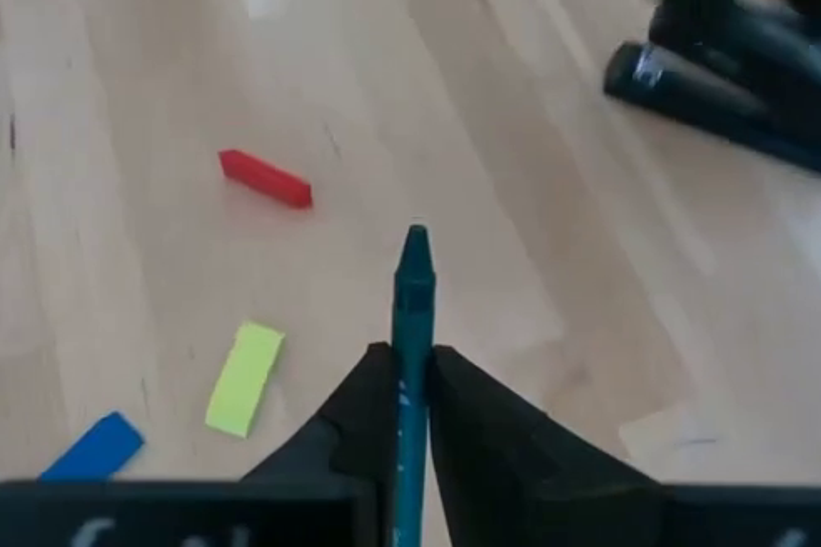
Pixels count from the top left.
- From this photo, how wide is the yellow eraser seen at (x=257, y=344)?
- about 2.0cm
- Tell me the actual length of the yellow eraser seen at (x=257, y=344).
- about 5.0cm
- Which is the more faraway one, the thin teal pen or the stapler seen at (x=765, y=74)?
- the stapler
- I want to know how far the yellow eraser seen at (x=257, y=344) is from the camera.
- about 24.8cm
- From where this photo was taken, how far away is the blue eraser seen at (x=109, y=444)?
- about 23.3cm
